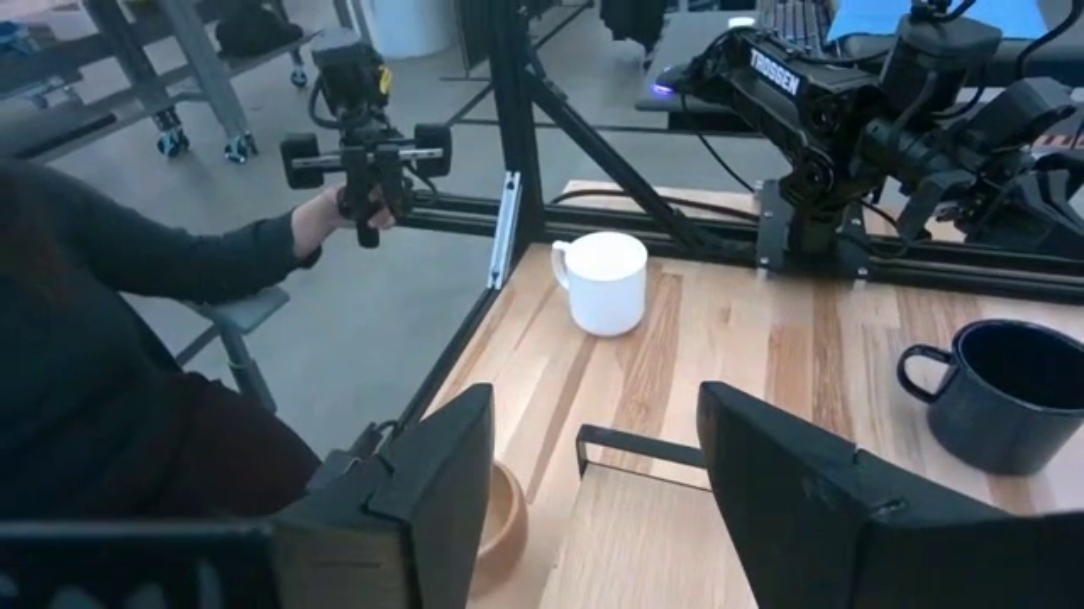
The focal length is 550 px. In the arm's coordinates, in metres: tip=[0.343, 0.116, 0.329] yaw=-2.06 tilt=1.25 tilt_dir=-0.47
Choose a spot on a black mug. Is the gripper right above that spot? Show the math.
Black mug: at (1006, 400)
Spot straight below the gripper: below the image
Gap right in the image ≈ 0.318 m
Gap up in the image ≈ 0.196 m
Image right, in the arm's axes = (cos(yaw), sin(yaw)) = (cos(-2.06), sin(-2.06)) = (-0.470, -0.883)
Image up, in the arm's axes = (-sin(yaw), cos(yaw)) = (0.883, -0.470)
Move = gap right · image right + gap up · image up = 0.318 · (-0.470, -0.883) + 0.196 · (0.883, -0.470) = (0.024, -0.373) m
New position = tip + move = (0.343, 0.116) + (0.024, -0.373) = (0.367, -0.257) m
Length of the move = √(0.024² + (-0.373)²) = 0.374 m
Lined up (within 0.02 m)? 0.374 ≥ 0.02, so no
